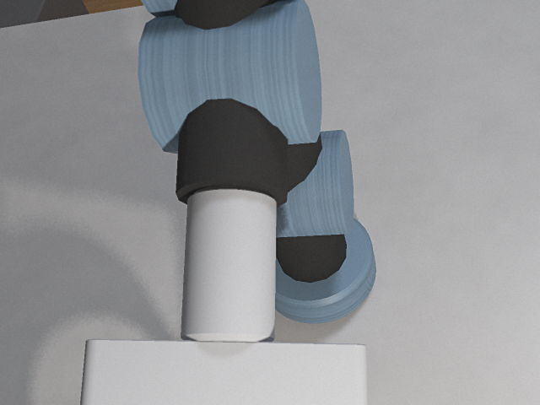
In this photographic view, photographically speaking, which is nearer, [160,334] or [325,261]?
[325,261]

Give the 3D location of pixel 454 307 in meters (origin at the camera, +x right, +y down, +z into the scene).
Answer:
(0.152, 0.087, 0.579)

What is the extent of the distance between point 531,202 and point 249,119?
0.364 m

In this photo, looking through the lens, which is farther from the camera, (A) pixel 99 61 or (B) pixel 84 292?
(A) pixel 99 61

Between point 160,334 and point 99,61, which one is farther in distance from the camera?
point 99,61

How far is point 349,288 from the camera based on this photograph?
573 millimetres

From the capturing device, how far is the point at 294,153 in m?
0.472

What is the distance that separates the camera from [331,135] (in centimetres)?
50.8

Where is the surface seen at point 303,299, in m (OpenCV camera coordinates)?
(0.027, 0.079, 0.575)

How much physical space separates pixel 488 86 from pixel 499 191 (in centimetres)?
14.0

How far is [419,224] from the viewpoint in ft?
2.092

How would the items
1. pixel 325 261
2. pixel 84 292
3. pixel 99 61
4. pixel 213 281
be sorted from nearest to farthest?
pixel 213 281, pixel 325 261, pixel 84 292, pixel 99 61

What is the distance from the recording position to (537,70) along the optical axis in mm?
724

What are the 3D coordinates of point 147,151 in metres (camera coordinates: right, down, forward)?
(-0.136, -0.057, 0.779)

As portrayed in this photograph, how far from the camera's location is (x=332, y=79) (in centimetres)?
78.5

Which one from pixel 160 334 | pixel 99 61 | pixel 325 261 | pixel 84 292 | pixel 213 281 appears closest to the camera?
pixel 213 281

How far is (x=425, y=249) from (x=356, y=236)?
0.067 metres

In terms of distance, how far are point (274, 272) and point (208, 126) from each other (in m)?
0.082

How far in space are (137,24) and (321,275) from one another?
517mm

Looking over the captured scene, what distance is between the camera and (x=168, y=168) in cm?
75.5

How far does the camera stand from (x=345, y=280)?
57.7 centimetres

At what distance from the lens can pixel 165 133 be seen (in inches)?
14.95

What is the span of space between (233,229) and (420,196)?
1.148 ft
